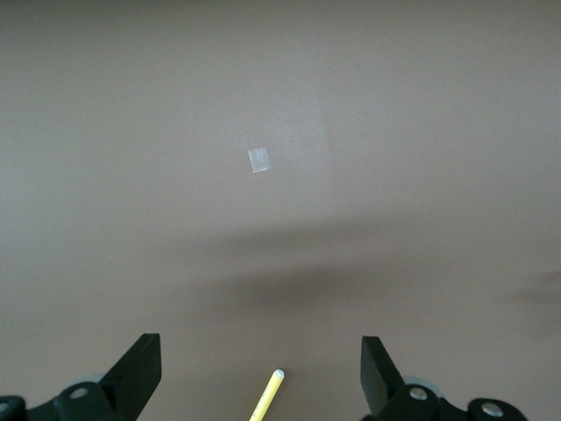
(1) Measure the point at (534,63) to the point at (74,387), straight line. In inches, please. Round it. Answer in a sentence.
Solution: I'd say 22 inches.
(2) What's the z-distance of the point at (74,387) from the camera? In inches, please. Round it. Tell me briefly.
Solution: 4 inches.
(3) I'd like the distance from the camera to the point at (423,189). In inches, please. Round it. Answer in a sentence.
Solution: It's about 18 inches away.
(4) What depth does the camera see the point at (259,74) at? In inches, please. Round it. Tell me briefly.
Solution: About 17 inches from the camera.
